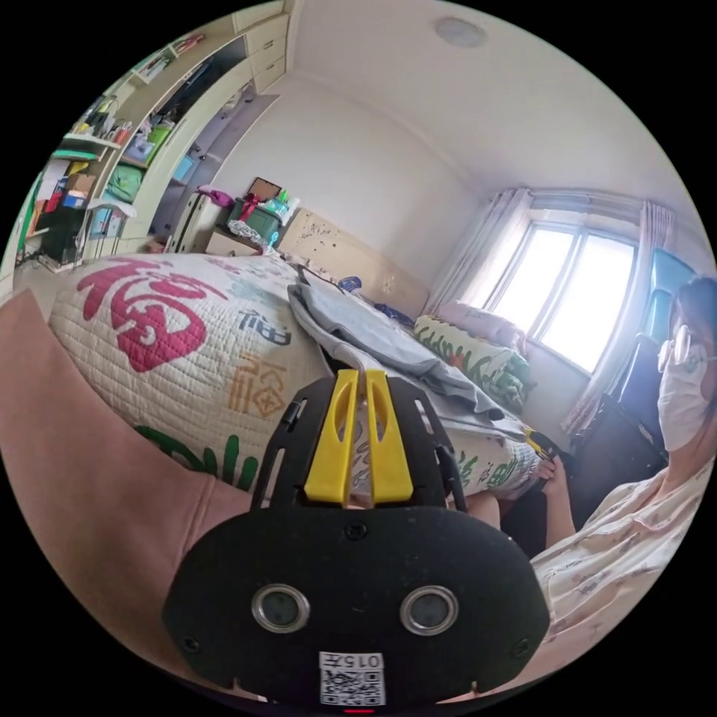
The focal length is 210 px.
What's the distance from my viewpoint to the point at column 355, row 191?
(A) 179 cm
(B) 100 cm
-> (A) 179 cm
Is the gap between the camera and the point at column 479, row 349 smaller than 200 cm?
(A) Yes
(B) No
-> (A) Yes
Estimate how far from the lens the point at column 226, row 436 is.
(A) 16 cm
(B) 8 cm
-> (A) 16 cm
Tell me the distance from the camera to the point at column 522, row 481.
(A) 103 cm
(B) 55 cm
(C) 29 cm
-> (B) 55 cm
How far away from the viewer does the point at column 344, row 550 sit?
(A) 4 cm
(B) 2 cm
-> (A) 4 cm
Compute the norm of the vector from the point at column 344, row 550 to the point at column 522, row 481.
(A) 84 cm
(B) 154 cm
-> (A) 84 cm
